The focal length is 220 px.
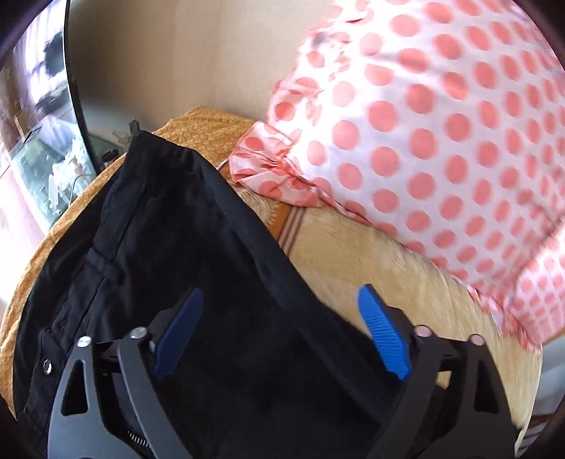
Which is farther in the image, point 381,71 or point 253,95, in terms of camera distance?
point 253,95

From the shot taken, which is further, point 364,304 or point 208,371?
point 208,371

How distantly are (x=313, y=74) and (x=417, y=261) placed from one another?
25.0 cm

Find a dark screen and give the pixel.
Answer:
(38,106)

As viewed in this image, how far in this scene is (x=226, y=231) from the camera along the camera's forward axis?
18.5 centimetres

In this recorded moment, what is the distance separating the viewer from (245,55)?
24.6 centimetres

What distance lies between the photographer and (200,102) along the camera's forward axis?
33.5 cm

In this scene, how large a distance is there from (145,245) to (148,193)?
2.06 inches

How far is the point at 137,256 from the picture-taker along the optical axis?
0.481 feet

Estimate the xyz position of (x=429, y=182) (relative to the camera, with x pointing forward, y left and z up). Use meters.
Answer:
(0.162, -0.135, 0.044)

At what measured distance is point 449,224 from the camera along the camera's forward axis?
0.572ft

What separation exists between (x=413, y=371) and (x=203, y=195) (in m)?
0.203

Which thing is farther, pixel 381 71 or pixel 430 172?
pixel 430 172

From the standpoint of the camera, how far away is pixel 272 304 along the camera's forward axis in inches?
6.40

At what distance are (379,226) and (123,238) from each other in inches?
9.85

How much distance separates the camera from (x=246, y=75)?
27.2 centimetres

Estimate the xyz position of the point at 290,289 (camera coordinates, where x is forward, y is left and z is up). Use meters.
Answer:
(0.161, -0.007, -0.044)

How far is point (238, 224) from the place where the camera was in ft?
0.603
